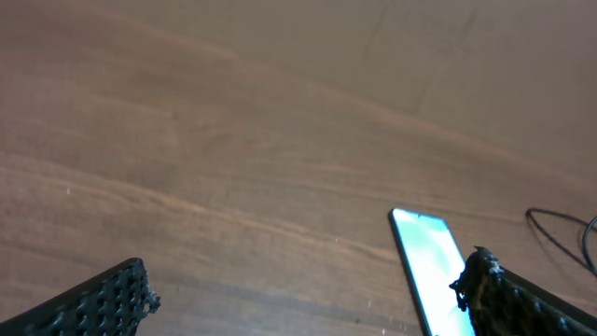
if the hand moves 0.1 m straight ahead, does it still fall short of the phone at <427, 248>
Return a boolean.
True
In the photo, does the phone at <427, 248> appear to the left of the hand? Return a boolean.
False
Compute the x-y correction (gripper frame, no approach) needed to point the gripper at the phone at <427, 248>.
0.137 m to the right, 0.144 m down
